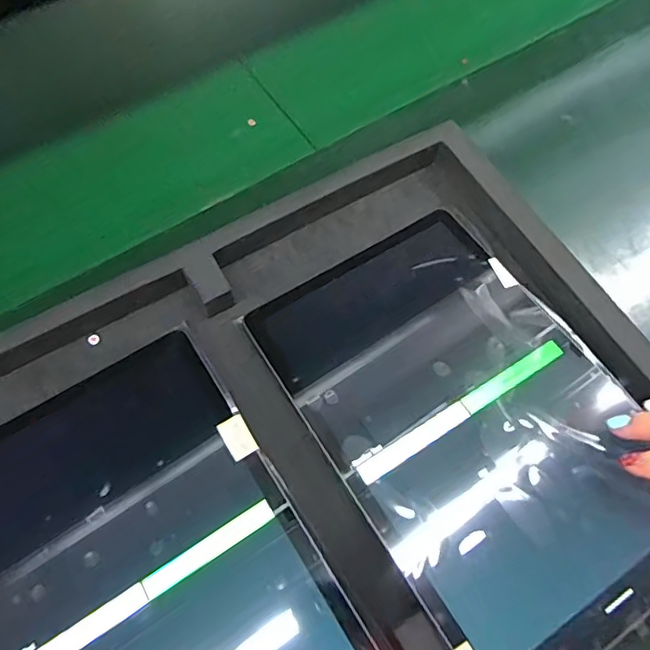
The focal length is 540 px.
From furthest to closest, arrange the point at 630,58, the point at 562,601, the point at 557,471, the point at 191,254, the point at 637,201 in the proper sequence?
the point at 630,58, the point at 637,201, the point at 191,254, the point at 557,471, the point at 562,601

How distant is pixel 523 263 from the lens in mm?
373

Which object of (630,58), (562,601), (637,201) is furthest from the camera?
(630,58)

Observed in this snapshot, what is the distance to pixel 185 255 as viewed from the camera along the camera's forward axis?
342 mm

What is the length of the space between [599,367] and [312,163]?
0.838 ft

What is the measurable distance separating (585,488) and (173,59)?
1.815 feet

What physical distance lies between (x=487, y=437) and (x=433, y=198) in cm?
17.8

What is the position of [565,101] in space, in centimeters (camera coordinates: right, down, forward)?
(20.9, -19.4, 46.8)

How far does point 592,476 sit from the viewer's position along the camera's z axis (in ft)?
0.973

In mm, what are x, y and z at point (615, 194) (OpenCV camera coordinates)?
(235, -106, 437)

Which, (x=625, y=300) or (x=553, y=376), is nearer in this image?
(x=553, y=376)

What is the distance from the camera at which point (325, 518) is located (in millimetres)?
289

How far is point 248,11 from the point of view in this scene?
0.608 metres

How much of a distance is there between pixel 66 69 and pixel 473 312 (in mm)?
439

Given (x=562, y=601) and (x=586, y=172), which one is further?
(x=586, y=172)

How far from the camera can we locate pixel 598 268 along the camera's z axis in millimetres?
404

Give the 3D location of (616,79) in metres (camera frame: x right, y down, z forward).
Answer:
(0.262, -0.221, 0.483)

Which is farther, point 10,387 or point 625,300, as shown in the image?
point 625,300

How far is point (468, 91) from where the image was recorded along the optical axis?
457mm

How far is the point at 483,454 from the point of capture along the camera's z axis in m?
0.304

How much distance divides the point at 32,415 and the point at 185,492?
0.352 ft

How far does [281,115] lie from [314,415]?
0.266 meters

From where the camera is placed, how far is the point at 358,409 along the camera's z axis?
316 millimetres
